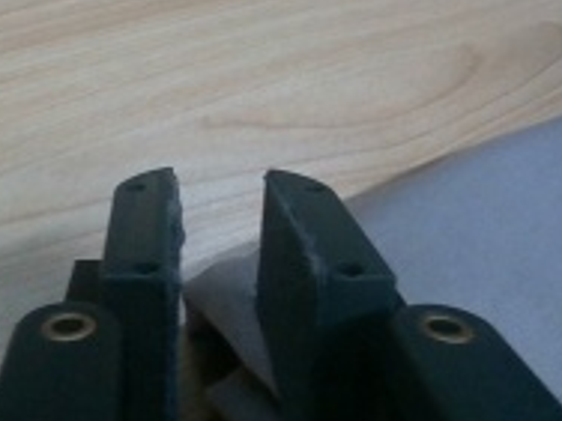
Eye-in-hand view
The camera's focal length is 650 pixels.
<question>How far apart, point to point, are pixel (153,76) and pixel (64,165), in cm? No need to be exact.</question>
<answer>4 centimetres</answer>
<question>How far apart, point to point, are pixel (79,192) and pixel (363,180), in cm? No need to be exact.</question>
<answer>7 centimetres</answer>
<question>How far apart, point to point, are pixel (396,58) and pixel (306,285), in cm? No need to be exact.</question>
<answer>13 centimetres</answer>
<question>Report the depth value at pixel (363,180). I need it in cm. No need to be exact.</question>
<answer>17 centimetres</answer>
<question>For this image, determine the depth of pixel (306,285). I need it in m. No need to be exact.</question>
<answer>0.08 metres</answer>
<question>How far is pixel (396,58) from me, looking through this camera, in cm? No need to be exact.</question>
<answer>20 centimetres</answer>
